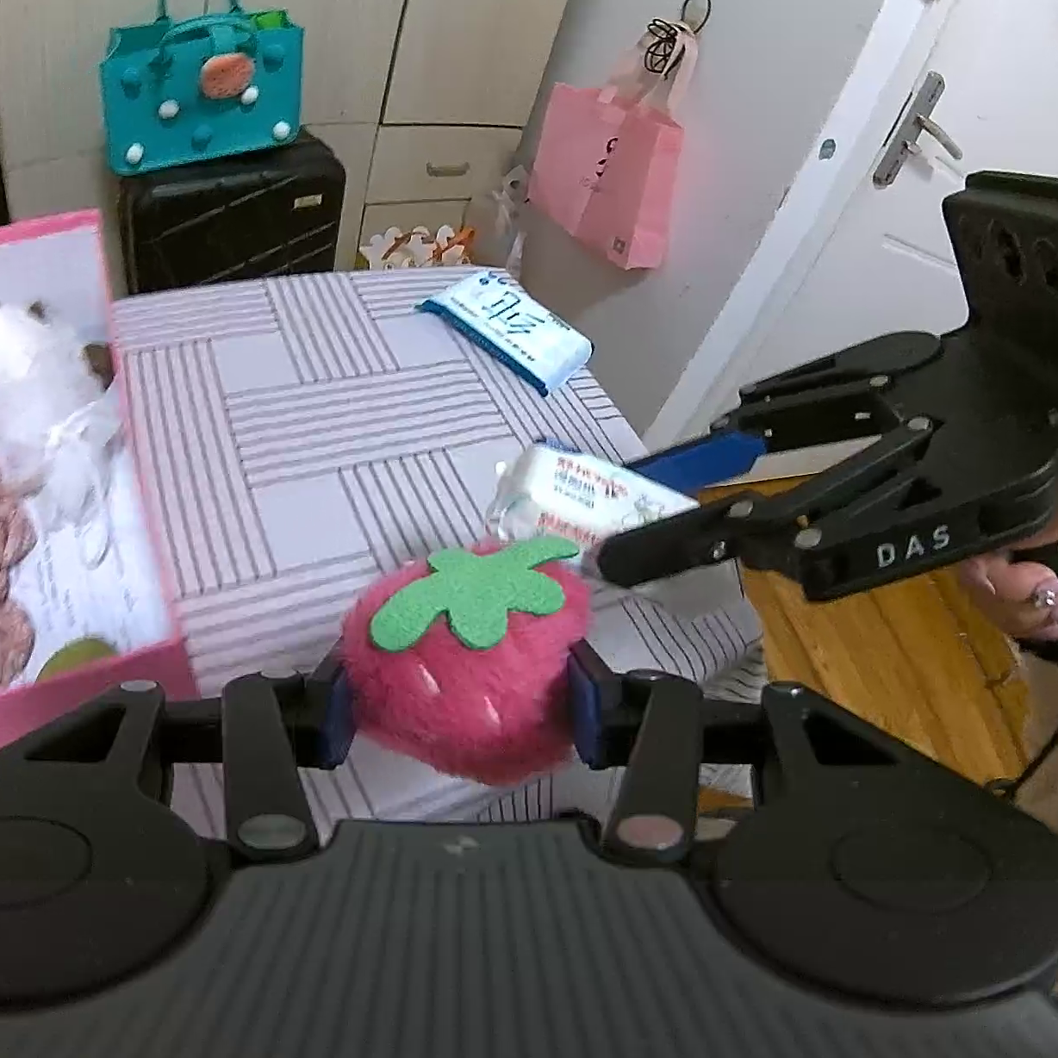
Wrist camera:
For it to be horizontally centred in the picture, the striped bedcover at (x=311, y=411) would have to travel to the right.
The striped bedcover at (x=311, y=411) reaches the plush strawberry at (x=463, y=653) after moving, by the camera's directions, 9.1 centimetres right, 8.4 centimetres down and 27.5 centimetres back.
